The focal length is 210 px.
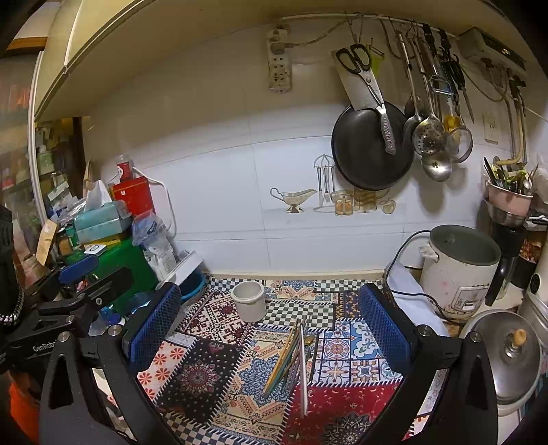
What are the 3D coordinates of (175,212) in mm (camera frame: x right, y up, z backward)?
(-331, 49, -706)

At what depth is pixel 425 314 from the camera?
41.6 centimetres

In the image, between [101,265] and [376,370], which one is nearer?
[376,370]

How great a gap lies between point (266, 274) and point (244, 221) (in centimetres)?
19.7

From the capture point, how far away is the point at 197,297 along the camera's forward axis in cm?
66.3

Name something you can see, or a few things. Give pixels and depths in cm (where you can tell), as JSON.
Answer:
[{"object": "empty white cup", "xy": [250, 301], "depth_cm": 51.5}, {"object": "patterned mat", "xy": [206, 370], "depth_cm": 40.1}, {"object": "white rice cooker", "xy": [459, 266]}, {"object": "lidded pot", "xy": [507, 352]}, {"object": "wall", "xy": [311, 123], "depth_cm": 51.1}]

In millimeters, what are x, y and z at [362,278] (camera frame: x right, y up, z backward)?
(308, -171, -631)

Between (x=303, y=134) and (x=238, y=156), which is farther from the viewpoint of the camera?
(x=238, y=156)

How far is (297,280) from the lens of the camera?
2.223 ft

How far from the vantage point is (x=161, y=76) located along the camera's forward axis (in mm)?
523

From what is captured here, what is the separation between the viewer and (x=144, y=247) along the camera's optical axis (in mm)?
549

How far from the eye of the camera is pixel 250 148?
572 millimetres

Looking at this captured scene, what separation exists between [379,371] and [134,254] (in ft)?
2.437

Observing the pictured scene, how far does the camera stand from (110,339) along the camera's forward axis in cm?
6.0

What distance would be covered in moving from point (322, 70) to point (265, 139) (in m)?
0.259

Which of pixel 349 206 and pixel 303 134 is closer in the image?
pixel 303 134

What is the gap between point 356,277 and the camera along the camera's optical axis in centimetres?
63.6

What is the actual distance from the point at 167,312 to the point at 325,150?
1.786ft
